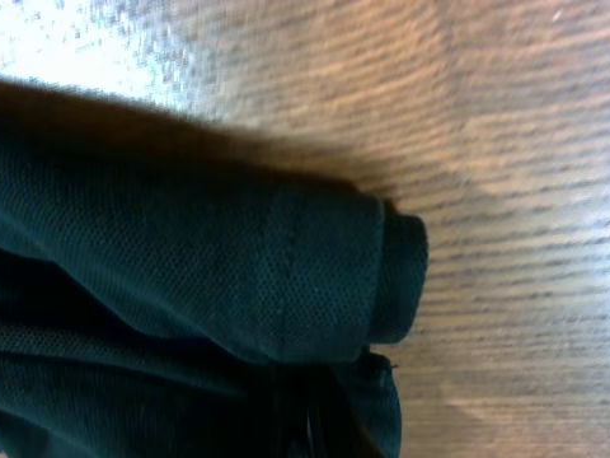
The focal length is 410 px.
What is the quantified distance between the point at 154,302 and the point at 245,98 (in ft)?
0.148

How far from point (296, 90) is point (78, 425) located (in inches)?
3.85

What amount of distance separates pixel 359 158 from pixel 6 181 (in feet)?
0.233

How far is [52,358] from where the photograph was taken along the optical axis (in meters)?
0.103

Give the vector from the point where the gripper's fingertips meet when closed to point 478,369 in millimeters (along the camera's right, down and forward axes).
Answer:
(43, 0, 6)

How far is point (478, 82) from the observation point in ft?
0.231

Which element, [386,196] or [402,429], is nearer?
[386,196]

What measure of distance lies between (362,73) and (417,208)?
0.029m

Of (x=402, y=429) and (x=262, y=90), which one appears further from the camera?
(x=402, y=429)

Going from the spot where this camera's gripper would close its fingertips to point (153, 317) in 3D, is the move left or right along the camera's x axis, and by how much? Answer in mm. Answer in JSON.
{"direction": "left", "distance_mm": 34}

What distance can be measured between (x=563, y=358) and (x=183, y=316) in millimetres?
86

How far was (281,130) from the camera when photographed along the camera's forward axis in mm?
81

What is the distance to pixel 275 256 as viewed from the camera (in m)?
0.075

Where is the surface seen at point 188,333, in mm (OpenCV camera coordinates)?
(-27, 25, 97)

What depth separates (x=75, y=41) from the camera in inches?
3.17

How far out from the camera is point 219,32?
0.244ft

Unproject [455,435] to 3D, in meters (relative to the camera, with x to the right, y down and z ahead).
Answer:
(0.042, 0.058, 0.115)

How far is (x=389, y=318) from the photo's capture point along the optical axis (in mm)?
81

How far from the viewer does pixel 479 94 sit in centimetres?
7.1

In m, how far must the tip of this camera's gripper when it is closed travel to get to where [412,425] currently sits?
0.042

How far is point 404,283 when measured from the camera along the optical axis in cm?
7.8

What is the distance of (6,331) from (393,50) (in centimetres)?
10.9

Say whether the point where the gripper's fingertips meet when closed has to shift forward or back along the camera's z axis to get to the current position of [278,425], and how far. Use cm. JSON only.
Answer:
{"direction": "back", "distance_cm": 3.1}

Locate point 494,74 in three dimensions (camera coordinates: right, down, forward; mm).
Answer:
(32, -26, 69)

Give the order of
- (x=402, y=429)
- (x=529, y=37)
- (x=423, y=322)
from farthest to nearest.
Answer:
(x=402, y=429)
(x=423, y=322)
(x=529, y=37)

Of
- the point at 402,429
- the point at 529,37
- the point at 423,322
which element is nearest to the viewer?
the point at 529,37
